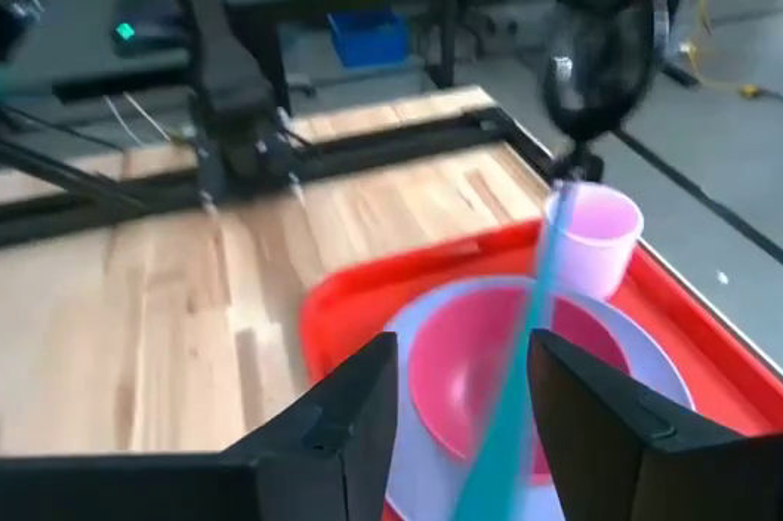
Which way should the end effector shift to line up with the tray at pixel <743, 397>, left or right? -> Right.
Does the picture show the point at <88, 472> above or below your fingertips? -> Below.
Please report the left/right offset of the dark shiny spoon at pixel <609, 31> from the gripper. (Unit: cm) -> 5.7 cm right.
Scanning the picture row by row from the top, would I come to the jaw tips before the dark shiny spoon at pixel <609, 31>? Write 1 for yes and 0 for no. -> 0.
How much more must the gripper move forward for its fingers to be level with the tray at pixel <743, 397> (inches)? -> 9.3 in.
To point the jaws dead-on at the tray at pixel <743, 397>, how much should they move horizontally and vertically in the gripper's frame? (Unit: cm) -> 26.4 cm right, then 18.5 cm down.
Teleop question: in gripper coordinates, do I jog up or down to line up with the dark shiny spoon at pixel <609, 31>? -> Up.
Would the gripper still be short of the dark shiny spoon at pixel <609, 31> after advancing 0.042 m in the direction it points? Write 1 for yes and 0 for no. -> 1
